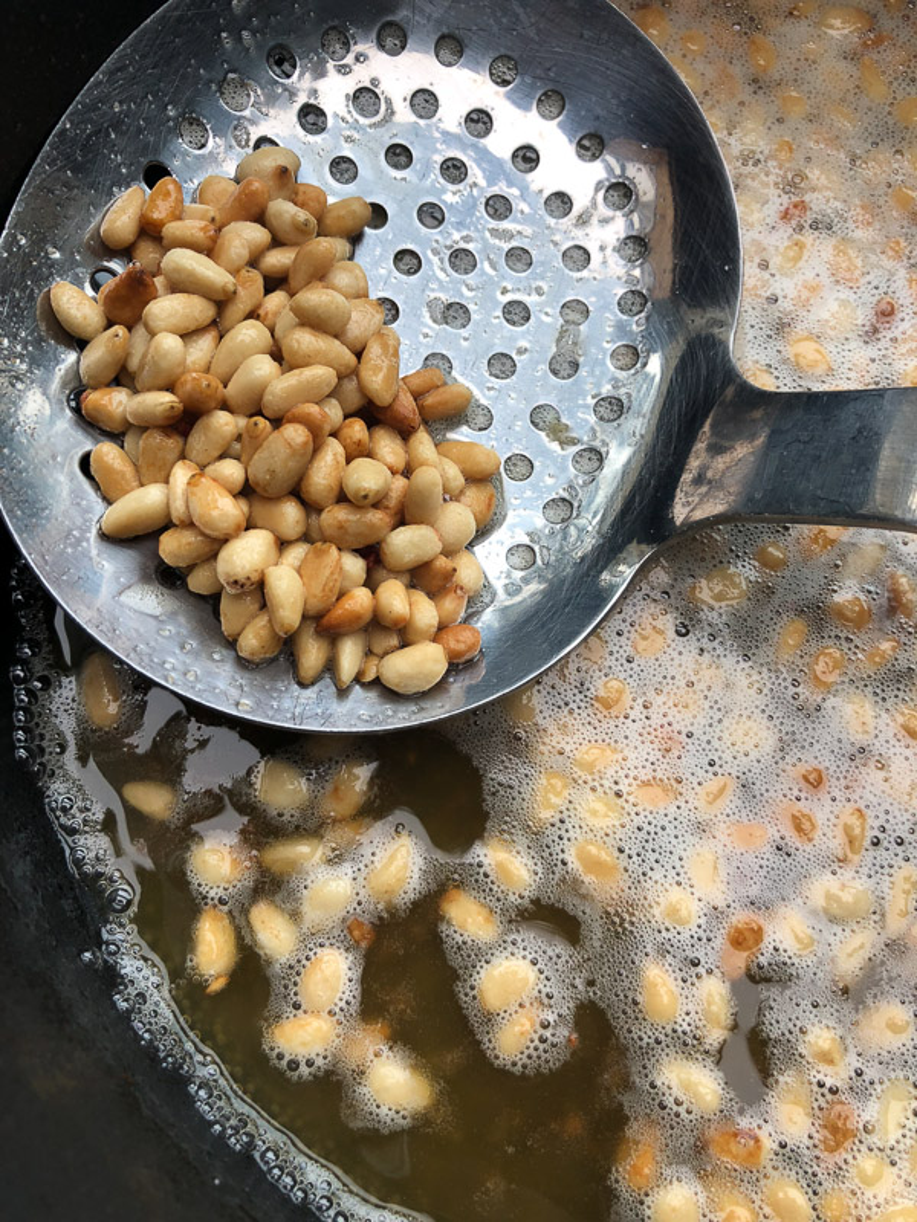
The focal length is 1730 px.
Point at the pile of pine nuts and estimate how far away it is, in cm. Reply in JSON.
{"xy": [280, 429], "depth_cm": 27.5}
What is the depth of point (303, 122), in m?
0.306
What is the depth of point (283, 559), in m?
0.282
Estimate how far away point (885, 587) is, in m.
0.328
